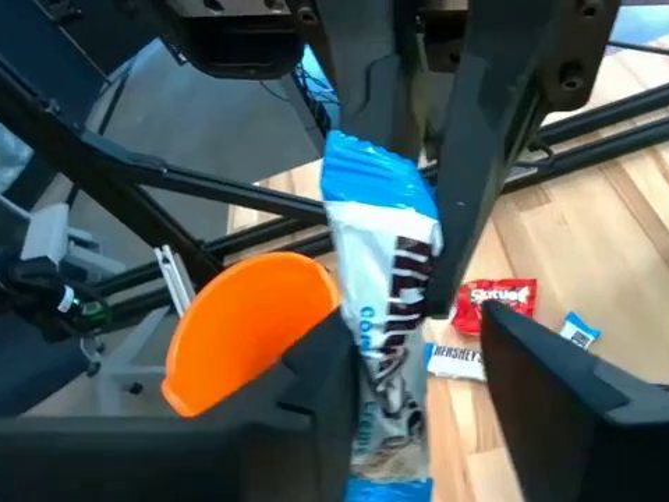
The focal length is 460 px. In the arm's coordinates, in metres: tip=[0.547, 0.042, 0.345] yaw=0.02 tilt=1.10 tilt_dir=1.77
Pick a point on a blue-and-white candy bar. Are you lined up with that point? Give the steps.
Blue-and-white candy bar: at (382, 301)
Where the gripper would land if lowered straight down: (435, 325)
Offset right in the picture ≈ -0.004 m
Offset up in the picture ≈ -0.009 m, ignoring height (the point only appears above the landing spot because of the viewpoint)
Picture right, in the arm's axes = (cos(yaw), sin(yaw)) = (cos(0.02), sin(0.02)) = (1.000, 0.020)
Picture up, in the arm's axes = (-sin(yaw), cos(yaw)) = (-0.020, 1.000)
Move = offset right × picture right + offset up × picture up = -0.004 × (1.000, 0.020) + (-0.009) × (-0.020, 1.000) = (-0.004, -0.009) m
New position = tip + move = (0.547, 0.042) + (-0.004, -0.009) = (0.543, 0.033) m
Length of the move = √((-0.004)² + (-0.009)²) = 0.010 m
Lined up (within 0.02 m)? 0.010 < 0.02, so yes
